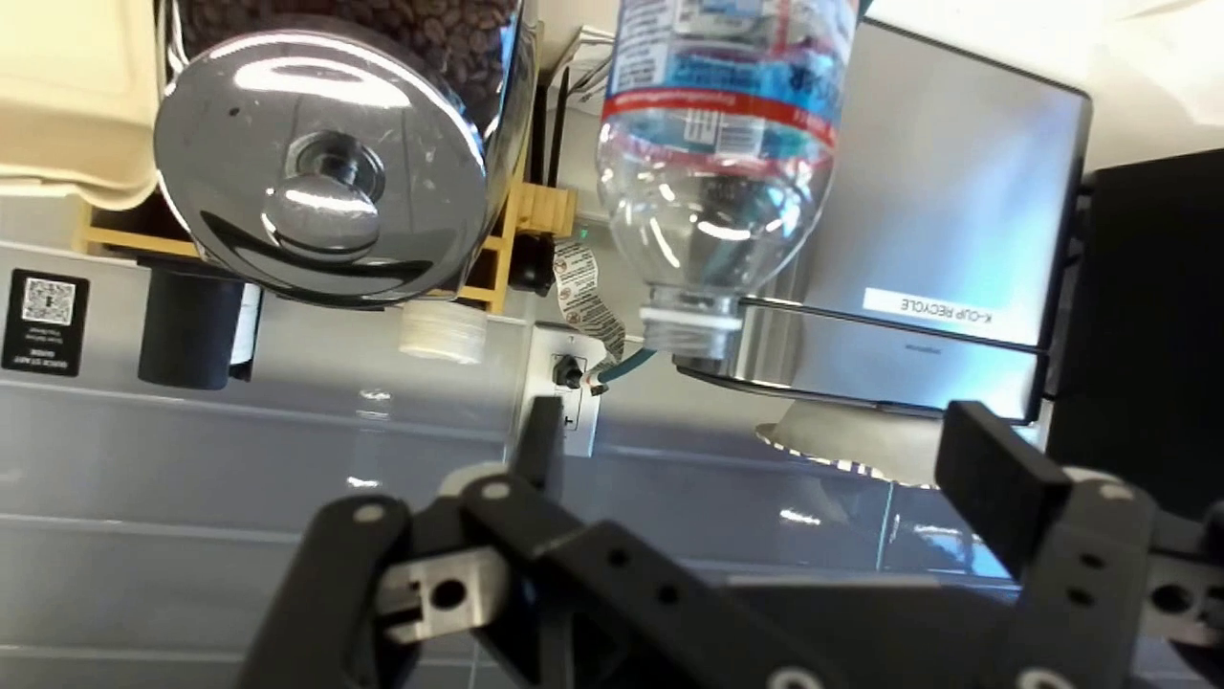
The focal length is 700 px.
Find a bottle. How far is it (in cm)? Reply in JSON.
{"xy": [729, 65], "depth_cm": 16.4}
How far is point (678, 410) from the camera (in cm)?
65.7
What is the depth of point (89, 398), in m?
0.54
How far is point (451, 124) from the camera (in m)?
0.28
